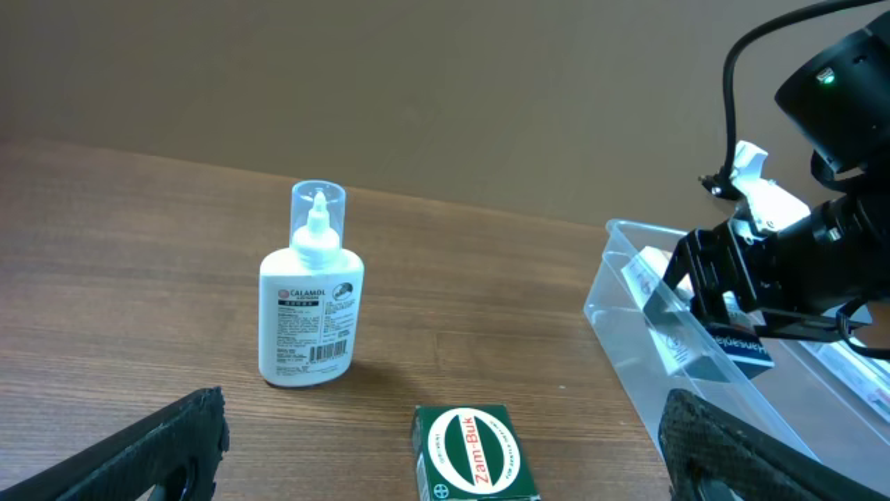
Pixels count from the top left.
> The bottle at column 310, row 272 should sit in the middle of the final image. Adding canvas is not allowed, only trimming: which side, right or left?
right
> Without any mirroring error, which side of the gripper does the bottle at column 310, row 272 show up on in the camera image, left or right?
left
